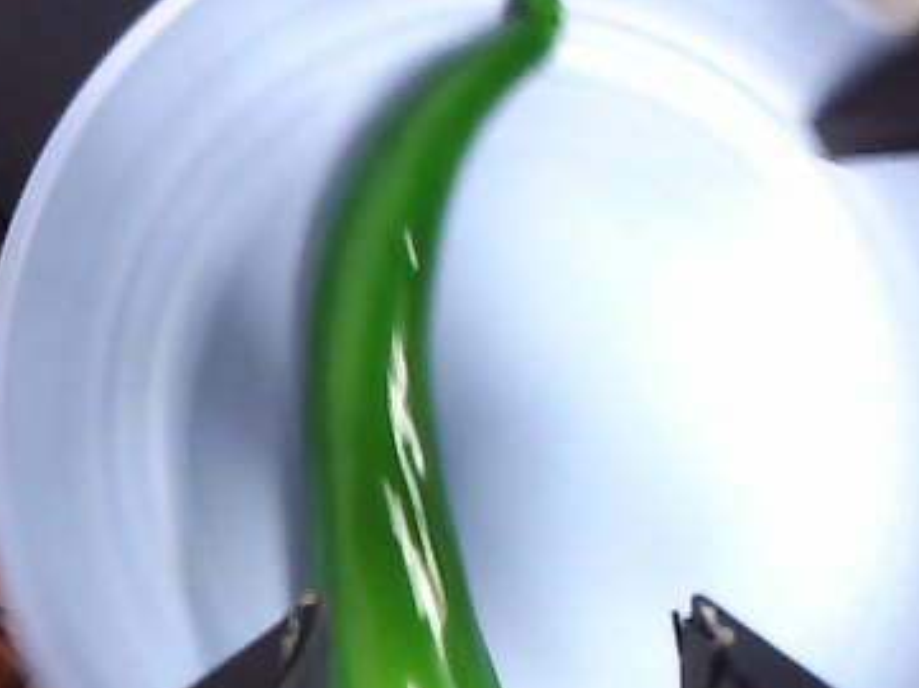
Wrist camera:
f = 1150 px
Is the plate located at (820, 431) at a distance of less than 3.9in from the tips of the gripper fingers? -> No
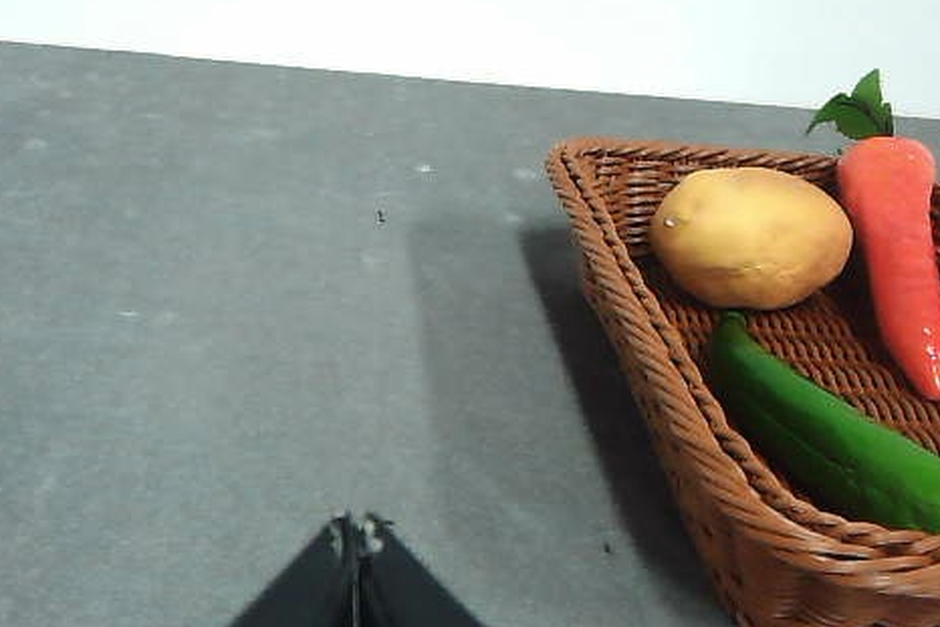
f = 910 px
Is the red-orange carrot located at (898, 259) at a distance of less than 20in from the tips of the gripper fingers? -> Yes
